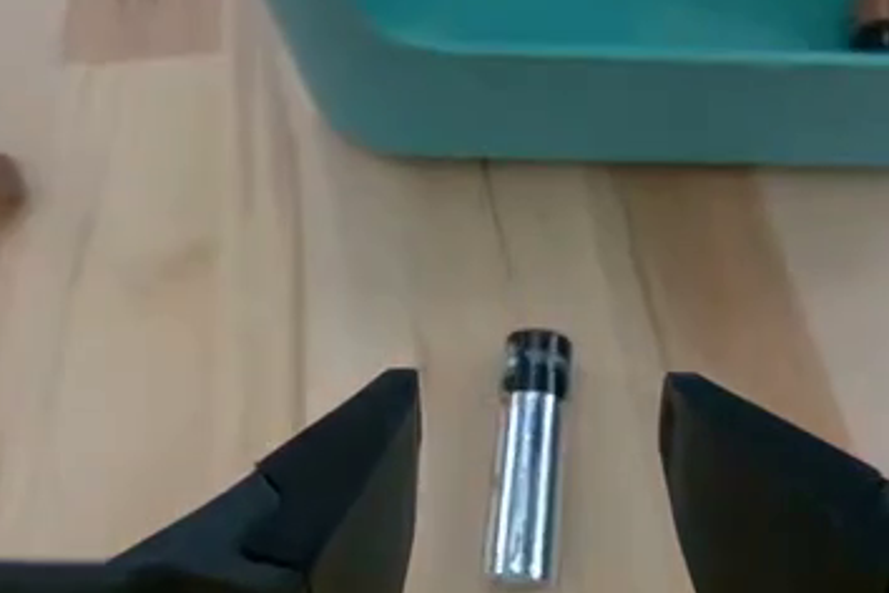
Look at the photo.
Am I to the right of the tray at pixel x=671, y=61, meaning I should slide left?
no
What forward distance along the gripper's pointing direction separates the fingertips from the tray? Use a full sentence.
Ignoring sideways offset, the tray is ahead of the fingertips along the gripper's axis by 6.2 centimetres.
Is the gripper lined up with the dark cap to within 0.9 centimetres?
no
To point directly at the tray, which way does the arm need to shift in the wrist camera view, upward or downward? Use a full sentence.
For the jaws to point directly at the tray, the camera frame direction is up.
